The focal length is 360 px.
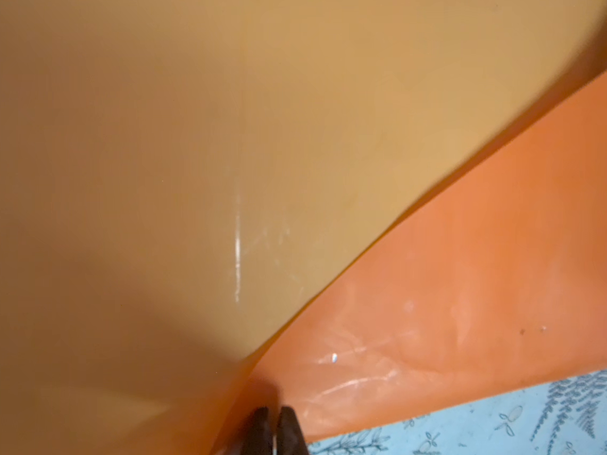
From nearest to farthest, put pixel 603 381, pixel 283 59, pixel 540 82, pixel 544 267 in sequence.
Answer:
pixel 283 59 < pixel 540 82 < pixel 544 267 < pixel 603 381

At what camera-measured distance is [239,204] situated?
0.07 metres

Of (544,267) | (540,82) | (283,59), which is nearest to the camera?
(283,59)

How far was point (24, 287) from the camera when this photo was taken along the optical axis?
2.30 inches

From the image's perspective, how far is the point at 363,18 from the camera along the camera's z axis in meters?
0.07

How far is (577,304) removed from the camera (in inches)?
5.77

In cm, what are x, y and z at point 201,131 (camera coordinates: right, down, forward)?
(-1.9, -1.6, 6.4)

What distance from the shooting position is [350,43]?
0.07m

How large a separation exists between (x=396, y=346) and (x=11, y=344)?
0.304 ft

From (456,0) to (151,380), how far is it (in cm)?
10.1

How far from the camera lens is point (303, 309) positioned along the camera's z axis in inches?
3.47

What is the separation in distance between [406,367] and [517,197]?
57mm

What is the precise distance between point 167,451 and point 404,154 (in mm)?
86

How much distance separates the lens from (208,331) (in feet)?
0.26

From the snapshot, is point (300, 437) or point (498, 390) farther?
point (498, 390)

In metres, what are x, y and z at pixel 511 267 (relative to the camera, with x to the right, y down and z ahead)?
(0.064, 0.011, 0.117)

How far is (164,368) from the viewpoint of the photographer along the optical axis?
0.08 metres

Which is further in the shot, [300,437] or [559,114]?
[559,114]

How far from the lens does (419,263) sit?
0.327ft

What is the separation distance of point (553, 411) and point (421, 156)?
0.525 ft

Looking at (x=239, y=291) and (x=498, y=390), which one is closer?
(x=239, y=291)

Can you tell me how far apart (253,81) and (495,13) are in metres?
0.06

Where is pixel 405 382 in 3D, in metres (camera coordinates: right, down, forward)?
(0.031, 0.046, 0.116)
